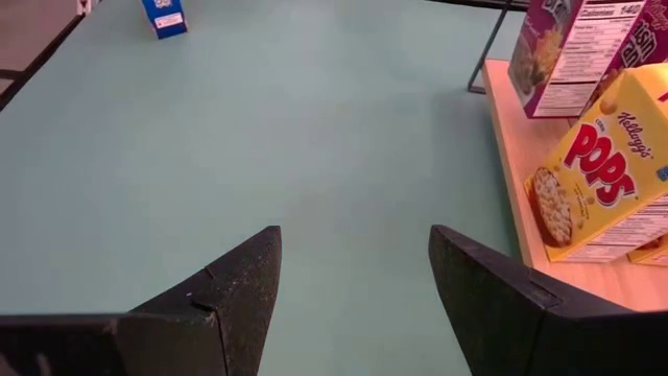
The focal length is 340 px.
Query: After going 2 in forward, am I still short of the box near 597,186?
Result: Yes.
Query: In the left-right direction, how far is the box near 597,186 from the fingers? [inches] Just the number. Use signs: + is right.
Result: +6.1
